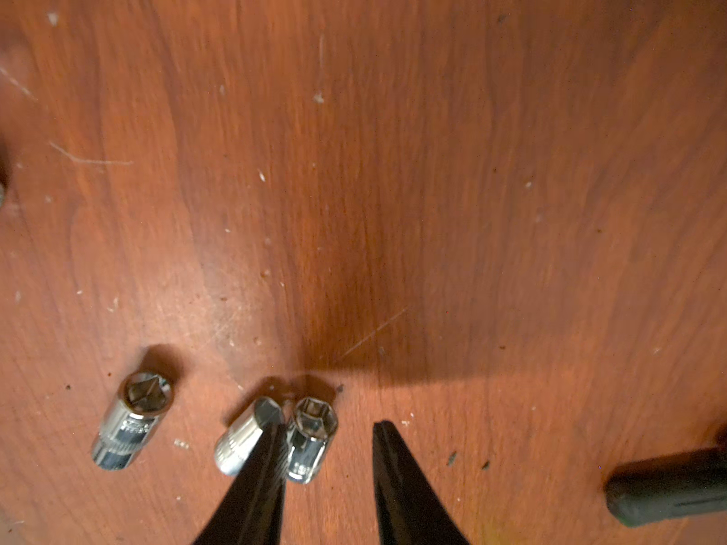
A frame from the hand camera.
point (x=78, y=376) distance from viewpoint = 3.8 inches
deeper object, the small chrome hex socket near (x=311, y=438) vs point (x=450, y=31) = the small chrome hex socket near (x=311, y=438)
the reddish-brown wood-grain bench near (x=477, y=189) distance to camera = 3.5 inches
